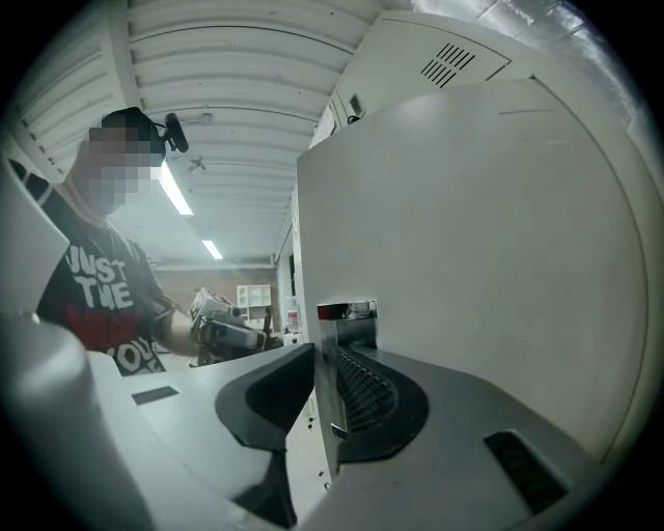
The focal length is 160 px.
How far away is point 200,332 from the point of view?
8.95 inches

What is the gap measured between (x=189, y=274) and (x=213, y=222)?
2591mm

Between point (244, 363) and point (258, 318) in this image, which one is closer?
point (244, 363)

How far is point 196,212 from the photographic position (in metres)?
2.181

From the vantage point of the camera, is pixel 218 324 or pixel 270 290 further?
pixel 270 290

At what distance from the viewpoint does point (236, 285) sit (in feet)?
14.405

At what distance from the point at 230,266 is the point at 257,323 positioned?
6.435 ft

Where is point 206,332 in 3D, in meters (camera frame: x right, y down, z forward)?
(-0.217, 0.117, 0.226)

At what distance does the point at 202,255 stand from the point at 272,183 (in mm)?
3614

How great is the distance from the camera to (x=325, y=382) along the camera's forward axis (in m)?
0.100

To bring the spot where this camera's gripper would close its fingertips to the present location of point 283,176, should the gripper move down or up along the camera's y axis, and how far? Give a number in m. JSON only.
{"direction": "up", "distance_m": 1.299}

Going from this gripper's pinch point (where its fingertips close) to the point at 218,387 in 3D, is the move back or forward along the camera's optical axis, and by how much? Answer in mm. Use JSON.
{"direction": "back", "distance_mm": 55}

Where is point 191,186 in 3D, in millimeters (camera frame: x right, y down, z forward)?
(-1939, -1138, 1643)

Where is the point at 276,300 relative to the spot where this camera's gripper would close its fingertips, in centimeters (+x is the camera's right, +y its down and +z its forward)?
(-166.1, 101.3, 468.3)

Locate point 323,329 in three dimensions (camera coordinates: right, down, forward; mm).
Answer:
(-4, 44, 106)

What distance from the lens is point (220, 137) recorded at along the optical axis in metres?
1.160

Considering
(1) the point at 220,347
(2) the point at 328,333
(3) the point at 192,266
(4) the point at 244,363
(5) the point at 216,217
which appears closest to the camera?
(4) the point at 244,363

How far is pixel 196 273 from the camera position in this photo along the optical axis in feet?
13.005

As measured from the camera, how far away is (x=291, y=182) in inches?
81.97

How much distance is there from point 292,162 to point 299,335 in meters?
1.975

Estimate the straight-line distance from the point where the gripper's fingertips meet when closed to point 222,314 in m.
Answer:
0.263

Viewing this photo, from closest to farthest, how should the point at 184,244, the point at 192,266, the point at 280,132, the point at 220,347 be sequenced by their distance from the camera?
1. the point at 220,347
2. the point at 280,132
3. the point at 184,244
4. the point at 192,266

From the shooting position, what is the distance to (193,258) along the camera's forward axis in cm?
399.0

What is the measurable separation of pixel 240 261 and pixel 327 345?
5336 mm

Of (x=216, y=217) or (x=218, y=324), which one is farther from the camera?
(x=216, y=217)

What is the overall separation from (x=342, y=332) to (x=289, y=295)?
14.095 ft

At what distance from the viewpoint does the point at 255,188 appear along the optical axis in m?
2.061
